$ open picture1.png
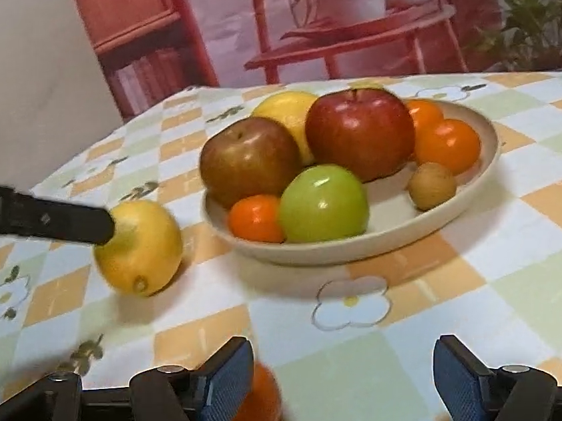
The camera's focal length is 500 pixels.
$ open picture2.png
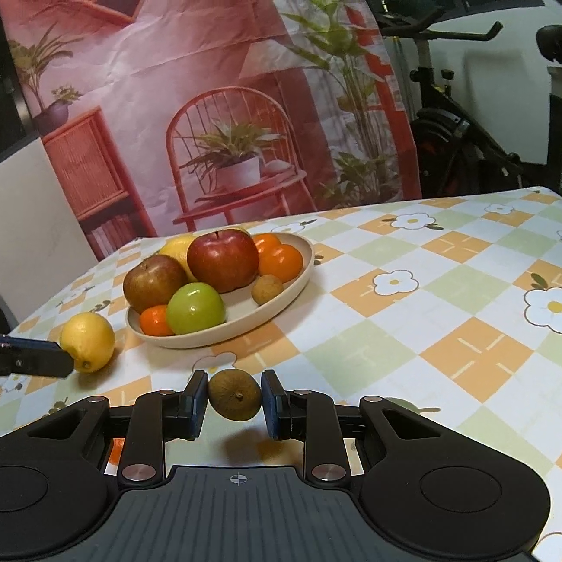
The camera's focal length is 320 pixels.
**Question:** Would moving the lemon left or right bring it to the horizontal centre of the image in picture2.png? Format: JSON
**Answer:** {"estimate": "right"}

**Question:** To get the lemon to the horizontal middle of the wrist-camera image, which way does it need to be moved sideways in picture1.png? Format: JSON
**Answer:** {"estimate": "right"}

